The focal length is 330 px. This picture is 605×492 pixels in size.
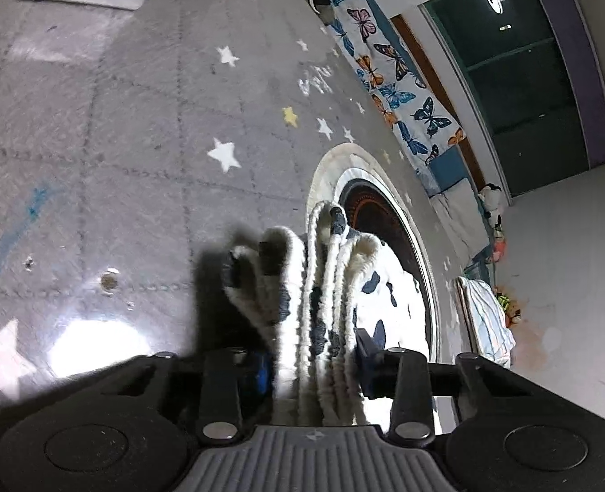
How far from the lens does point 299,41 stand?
36.1cm

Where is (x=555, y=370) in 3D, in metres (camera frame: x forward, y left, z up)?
(1.511, -1.552, -0.756)

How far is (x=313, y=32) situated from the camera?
418 millimetres

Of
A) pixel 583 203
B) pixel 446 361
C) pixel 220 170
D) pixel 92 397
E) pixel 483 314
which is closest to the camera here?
pixel 92 397

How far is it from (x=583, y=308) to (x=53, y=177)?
252.8 cm

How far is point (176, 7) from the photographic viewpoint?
19.1 cm

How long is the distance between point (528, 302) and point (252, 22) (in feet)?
8.064

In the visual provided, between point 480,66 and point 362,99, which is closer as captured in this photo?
point 362,99

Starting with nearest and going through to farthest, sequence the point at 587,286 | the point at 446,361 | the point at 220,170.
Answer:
the point at 220,170 → the point at 446,361 → the point at 587,286

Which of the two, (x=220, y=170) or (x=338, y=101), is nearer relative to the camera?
(x=220, y=170)

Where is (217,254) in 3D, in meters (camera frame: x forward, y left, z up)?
(0.165, 0.043, -0.004)

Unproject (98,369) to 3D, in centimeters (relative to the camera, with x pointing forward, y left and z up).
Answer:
(9.8, 7.5, -4.4)

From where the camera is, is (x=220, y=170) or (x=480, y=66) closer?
(x=220, y=170)

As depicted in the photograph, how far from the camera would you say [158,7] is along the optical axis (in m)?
0.175

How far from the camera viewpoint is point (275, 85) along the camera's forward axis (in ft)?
0.893

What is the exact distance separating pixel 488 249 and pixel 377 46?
167.1 cm

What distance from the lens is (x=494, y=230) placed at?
7.457 feet

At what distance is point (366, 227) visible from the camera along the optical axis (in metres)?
0.338

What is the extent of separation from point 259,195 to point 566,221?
2.967 meters

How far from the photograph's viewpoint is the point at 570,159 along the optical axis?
2.299 m

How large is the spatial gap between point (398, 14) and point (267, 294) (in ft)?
7.395

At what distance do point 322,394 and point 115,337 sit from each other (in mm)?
80

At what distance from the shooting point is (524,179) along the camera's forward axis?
261.0 cm
